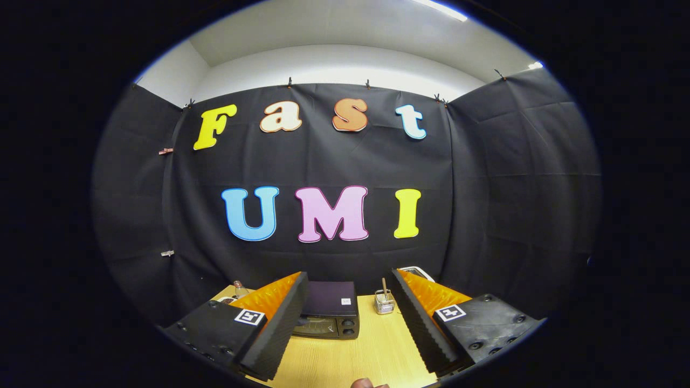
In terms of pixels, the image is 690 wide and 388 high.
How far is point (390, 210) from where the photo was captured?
0.90 metres

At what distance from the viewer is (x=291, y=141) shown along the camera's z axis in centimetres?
83.0

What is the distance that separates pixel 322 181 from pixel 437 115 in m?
0.94

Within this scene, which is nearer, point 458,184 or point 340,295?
point 340,295

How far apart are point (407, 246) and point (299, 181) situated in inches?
28.07

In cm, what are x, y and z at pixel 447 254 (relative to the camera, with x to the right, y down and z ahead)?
(64.1, 44.0, 95.5)

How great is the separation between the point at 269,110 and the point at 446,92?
1.34m

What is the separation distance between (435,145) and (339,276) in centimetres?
105.8

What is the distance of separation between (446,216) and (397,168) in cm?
46.6

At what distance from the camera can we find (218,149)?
0.76m

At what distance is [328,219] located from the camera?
33.69 inches

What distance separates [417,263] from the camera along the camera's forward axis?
3.010 ft

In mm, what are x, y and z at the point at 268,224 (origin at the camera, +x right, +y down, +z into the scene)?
(-421, 168, 814)

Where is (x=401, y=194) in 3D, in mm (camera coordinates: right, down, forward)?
(279, -14, 909)

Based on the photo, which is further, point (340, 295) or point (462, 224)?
point (462, 224)

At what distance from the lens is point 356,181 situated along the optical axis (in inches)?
34.45

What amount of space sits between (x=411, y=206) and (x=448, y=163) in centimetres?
42.8

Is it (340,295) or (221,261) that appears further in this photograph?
(221,261)

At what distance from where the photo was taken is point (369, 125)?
35.13 inches

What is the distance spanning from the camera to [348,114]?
871mm

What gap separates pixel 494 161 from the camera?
0.70 m
